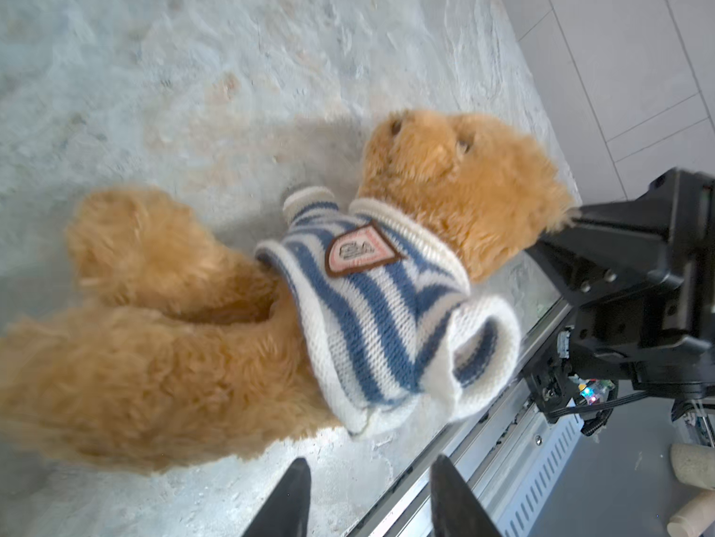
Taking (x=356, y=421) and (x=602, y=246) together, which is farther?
(x=602, y=246)

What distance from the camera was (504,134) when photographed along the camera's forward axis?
18.5cm

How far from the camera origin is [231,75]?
260mm

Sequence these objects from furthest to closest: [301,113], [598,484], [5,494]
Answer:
[598,484] → [301,113] → [5,494]

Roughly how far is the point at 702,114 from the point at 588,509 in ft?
1.85

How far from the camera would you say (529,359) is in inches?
14.49

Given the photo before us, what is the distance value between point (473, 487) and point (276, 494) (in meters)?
0.28

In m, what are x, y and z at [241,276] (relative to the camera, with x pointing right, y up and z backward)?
(-0.056, -0.004, -0.156)

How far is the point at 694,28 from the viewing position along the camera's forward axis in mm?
462

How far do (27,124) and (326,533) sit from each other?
0.957 feet

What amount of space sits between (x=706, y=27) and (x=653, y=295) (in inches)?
21.41

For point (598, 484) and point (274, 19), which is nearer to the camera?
point (274, 19)

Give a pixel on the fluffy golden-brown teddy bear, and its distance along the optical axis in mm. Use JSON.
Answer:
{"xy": [152, 364], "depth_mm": 114}

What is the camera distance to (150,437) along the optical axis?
111 mm

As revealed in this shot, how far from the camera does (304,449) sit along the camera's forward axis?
0.21m

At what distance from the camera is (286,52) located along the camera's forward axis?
0.967 ft

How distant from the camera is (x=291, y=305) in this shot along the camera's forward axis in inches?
5.49

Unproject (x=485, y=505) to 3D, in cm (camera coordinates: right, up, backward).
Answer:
(12.1, -20.7, -27.8)
